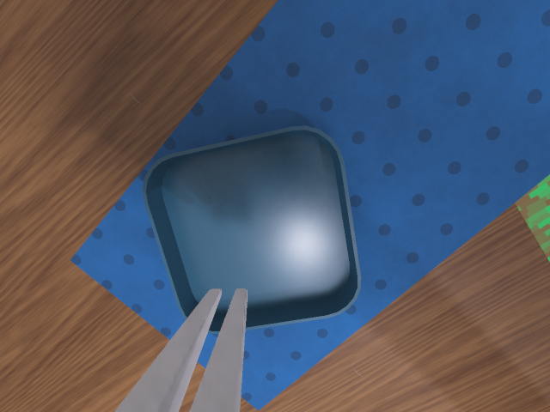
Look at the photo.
How far forward of the tool tip is the tray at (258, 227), along the tool axis? Round it. Write numbers in words.

Six centimetres.

How far forward of the tool tip is the spot at (14, 179), along the tool axis? Round it. Write numbers in words.

Seven centimetres.

How far forward of the tool tip is the spot at (509, 176), along the tool axis? Round it. Write numbers in words.

Six centimetres.

How far forward of the tool tip is the spot at (163, 58), along the tool axis? Round it. Write numbers in words.

Seven centimetres.

